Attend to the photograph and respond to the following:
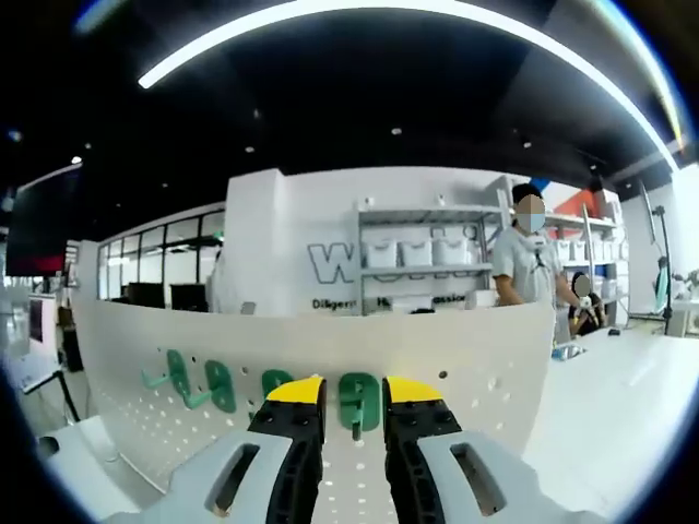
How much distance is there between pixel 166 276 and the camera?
3.37 metres

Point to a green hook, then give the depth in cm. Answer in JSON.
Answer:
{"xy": [356, 401], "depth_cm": 12.7}

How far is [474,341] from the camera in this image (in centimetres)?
12.3

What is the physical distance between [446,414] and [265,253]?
2630 mm

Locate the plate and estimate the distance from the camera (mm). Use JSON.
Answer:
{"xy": [470, 359], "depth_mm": 123}

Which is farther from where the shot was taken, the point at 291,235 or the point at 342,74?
the point at 291,235

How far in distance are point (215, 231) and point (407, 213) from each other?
3.05 meters

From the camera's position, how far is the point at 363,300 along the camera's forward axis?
230.1cm

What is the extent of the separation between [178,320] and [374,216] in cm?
216.4

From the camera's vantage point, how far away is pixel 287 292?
2.67 metres

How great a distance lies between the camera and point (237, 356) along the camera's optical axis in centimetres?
13.6

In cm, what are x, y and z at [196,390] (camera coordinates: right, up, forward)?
(-13.0, -9.9, 13.9)

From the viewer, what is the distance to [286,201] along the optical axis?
8.983 feet

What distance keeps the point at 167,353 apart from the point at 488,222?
9.608ft

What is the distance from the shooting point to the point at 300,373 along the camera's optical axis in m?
0.13

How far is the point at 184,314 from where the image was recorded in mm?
143

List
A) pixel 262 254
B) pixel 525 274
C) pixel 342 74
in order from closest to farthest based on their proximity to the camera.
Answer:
pixel 525 274, pixel 342 74, pixel 262 254

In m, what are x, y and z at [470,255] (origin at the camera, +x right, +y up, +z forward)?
(1.101, 0.136, 2.000)

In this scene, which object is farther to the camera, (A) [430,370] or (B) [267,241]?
(B) [267,241]
